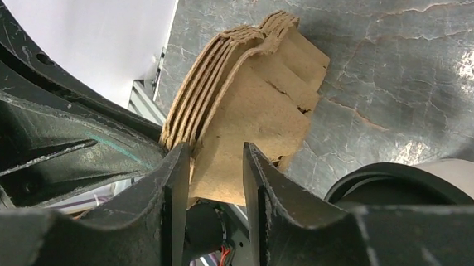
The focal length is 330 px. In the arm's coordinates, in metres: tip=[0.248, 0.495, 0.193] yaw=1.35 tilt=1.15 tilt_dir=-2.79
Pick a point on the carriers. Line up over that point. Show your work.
Carriers: pixel (249, 95)
Spot straight below the gripper: (274, 142)
Gap right in the image ≈ -0.003 m
Gap up in the image ≈ 0.025 m
Image right, in the arm's axes = (cos(yaw), sin(yaw)) = (cos(1.35), sin(1.35)) = (0.219, 0.976)
Image up, in the arm's axes = (-sin(yaw), cos(yaw)) = (-0.976, 0.219)
Move = gap right × image right + gap up × image up = -0.003 × (0.219, 0.976) + 0.025 × (-0.976, 0.219) = (-0.025, 0.003) m
Goal = tip + move = (0.248, 0.495) + (-0.025, 0.003) = (0.223, 0.498) m
Length of the move = √((-0.025)² + 0.003²) = 0.025 m
Already lined up (within 0.02 m)? 0.025 ≥ 0.02, so no
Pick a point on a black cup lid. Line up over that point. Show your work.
Black cup lid: pixel (404, 181)
Spot straight below the gripper: (274, 142)
Gap right in the image ≈ 0.058 m
Gap up in the image ≈ -0.015 m
Image right, in the arm's axes = (cos(yaw), sin(yaw)) = (cos(1.35), sin(1.35)) = (0.219, 0.976)
Image up, in the arm's axes = (-sin(yaw), cos(yaw)) = (-0.976, 0.219)
Move = gap right × image right + gap up × image up = 0.058 × (0.219, 0.976) + (-0.015) × (-0.976, 0.219) = (0.027, 0.053) m
Goal = tip + move = (0.248, 0.495) + (0.027, 0.053) = (0.275, 0.548) m
Length of the move = √(0.027² + 0.053²) = 0.059 m
Already lined up (within 0.02 m)? 0.059 ≥ 0.02, so no
